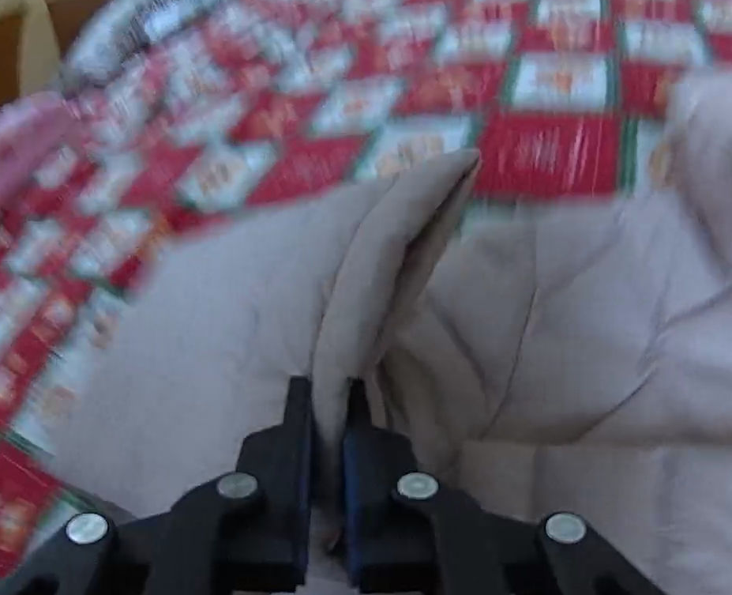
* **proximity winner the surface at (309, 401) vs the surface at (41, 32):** The surface at (309, 401)
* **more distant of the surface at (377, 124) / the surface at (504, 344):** The surface at (377, 124)
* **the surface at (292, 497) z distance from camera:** 8.2 cm
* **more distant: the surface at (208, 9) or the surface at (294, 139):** The surface at (208, 9)
